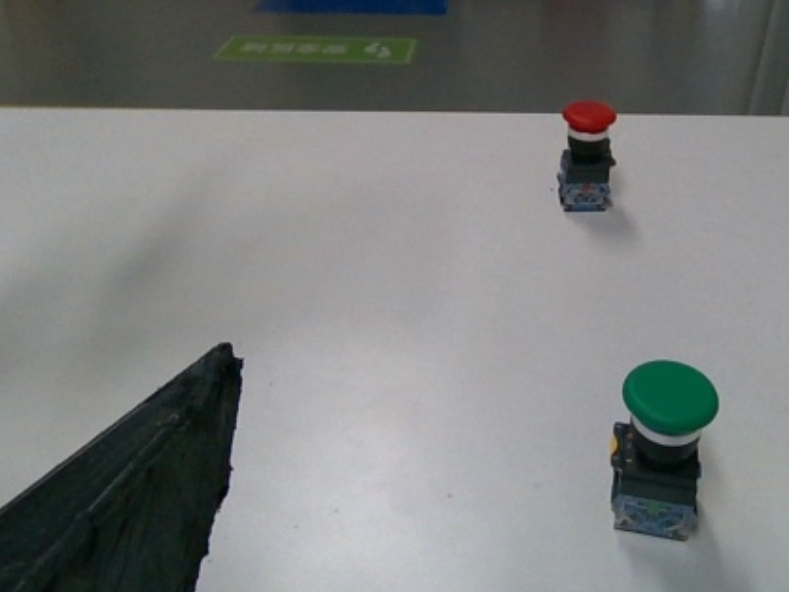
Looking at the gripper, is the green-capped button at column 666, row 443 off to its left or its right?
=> Right, that's it.
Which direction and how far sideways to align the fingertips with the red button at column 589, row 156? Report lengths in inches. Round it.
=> Maybe 3 inches right.
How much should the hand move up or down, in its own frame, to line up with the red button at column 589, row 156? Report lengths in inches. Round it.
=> You'd move 7 inches down.
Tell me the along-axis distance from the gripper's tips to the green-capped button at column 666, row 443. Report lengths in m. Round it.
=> That'd be 0.13 meters.
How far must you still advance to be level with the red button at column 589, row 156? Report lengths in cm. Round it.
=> Estimated 40 centimeters.
